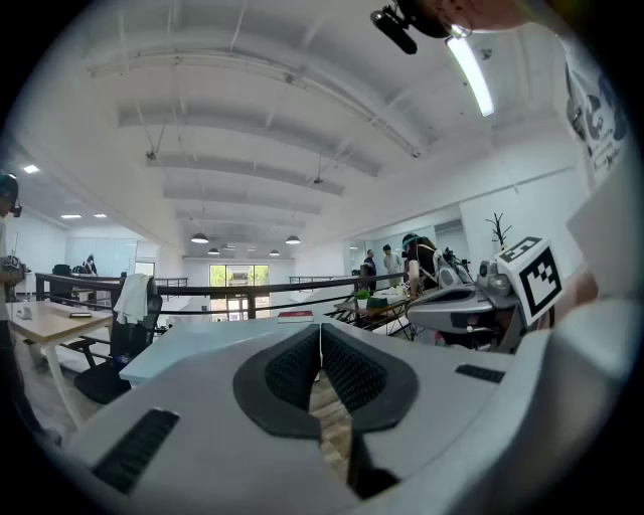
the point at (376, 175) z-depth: 3.742m
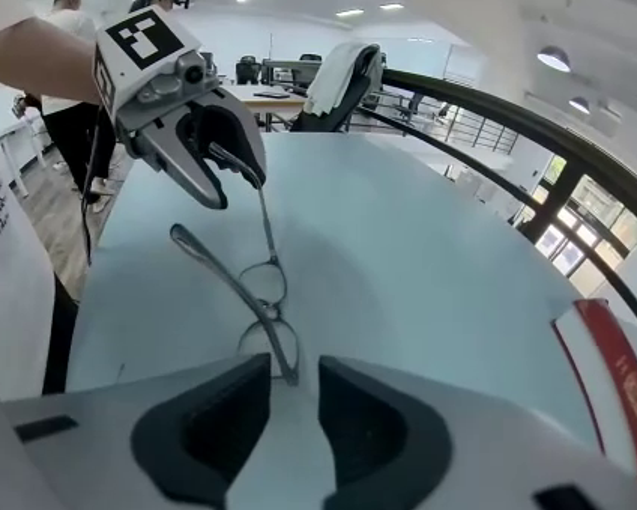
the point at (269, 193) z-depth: 0.384m
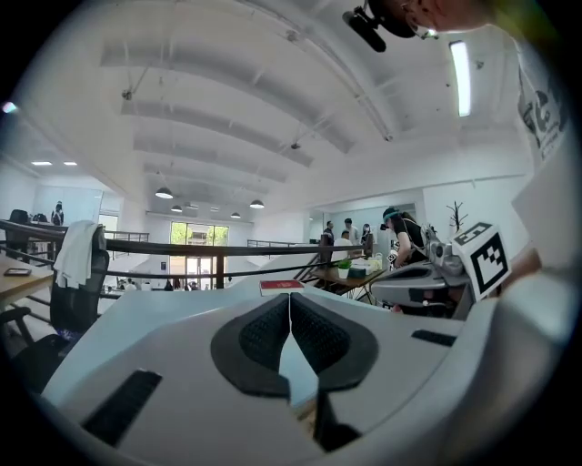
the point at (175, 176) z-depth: 4.030m
